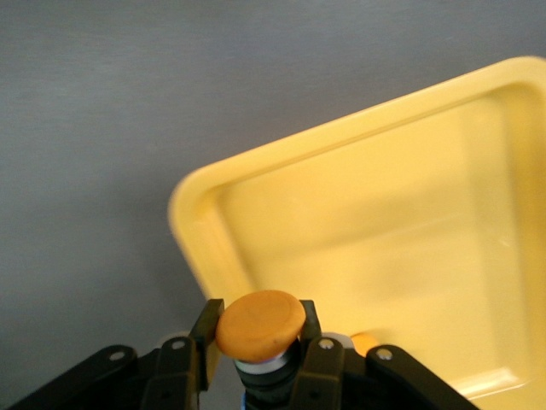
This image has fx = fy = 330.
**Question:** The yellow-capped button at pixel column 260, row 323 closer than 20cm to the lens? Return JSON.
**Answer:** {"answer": true}

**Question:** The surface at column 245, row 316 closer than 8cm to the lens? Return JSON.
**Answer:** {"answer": false}

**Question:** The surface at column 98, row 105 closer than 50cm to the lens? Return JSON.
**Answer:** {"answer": true}

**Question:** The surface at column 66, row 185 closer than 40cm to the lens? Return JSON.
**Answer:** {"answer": true}

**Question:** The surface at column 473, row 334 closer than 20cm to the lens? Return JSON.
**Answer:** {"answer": false}

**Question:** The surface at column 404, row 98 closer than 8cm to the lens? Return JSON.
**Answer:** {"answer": false}

